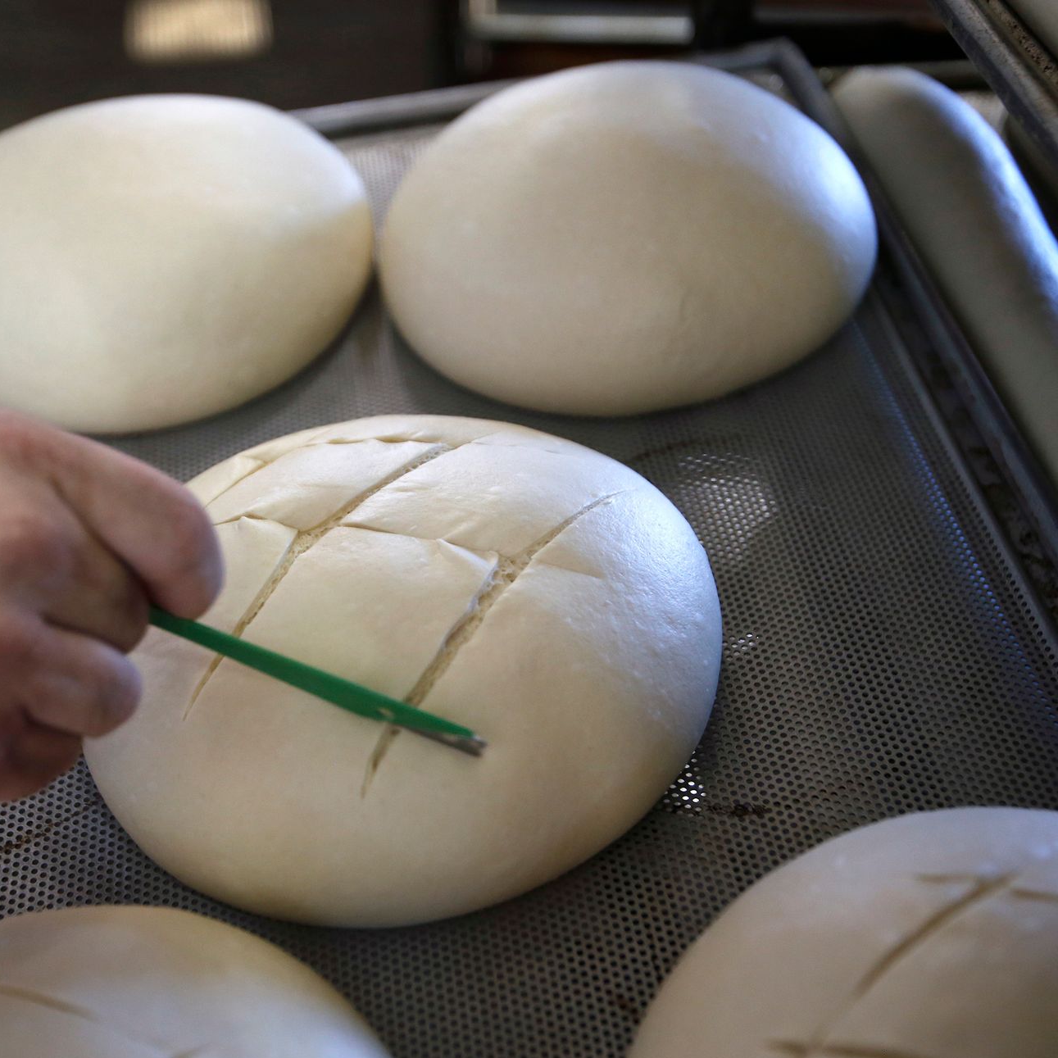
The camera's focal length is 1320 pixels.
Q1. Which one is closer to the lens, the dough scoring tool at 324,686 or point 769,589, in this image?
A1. The dough scoring tool at 324,686

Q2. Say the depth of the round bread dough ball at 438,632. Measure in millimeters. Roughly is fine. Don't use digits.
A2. Four hundred twenty-eight millimetres

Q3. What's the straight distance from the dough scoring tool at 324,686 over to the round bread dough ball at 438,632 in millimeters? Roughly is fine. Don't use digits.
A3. Forty-three millimetres

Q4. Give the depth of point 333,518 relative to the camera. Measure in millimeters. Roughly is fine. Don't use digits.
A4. Four hundred sixty-six millimetres

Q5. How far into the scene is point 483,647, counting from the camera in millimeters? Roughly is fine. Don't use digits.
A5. Four hundred twenty-seven millimetres

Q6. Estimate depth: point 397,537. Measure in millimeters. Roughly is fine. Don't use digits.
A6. Four hundred fifty-three millimetres

